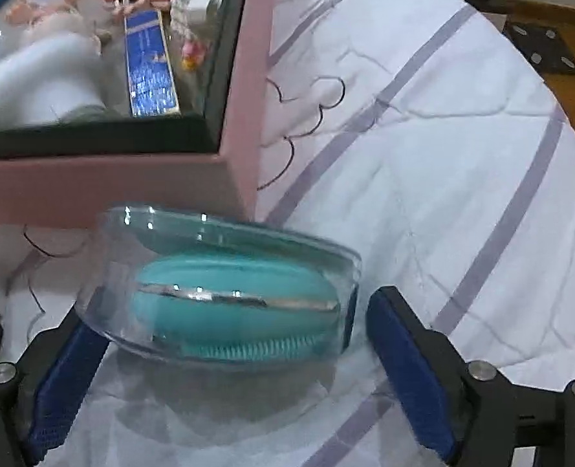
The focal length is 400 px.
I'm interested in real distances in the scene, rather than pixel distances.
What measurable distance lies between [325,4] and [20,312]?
0.201 m

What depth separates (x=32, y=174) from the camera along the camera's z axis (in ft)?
0.333

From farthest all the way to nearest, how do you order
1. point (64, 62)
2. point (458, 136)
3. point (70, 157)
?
point (458, 136) → point (64, 62) → point (70, 157)

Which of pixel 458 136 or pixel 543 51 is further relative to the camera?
pixel 543 51

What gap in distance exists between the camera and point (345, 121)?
5.86 inches

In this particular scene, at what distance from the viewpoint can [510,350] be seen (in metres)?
0.109

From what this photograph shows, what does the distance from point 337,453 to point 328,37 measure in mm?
168

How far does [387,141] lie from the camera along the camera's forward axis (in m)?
0.144

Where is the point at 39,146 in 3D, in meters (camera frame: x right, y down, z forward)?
(-0.067, -0.023, 0.091)

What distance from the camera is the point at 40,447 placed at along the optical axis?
0.059 m

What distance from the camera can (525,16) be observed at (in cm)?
118.6

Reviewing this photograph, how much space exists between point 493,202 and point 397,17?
0.108 m

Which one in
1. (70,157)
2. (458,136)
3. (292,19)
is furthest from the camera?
(292,19)

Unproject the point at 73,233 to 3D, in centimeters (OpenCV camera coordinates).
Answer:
(-8.1, 0.1, 13.7)

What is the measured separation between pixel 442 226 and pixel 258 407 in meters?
0.082

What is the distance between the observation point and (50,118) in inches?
4.39

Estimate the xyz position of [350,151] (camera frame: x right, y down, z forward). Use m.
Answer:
(0.023, -0.029, 0.143)

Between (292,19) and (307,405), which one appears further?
(292,19)

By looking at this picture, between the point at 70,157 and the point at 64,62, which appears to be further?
the point at 64,62

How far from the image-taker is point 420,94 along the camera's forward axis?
152 mm

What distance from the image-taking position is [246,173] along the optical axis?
0.395 feet

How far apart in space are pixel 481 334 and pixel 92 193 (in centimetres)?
12.8

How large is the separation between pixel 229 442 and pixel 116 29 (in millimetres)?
207
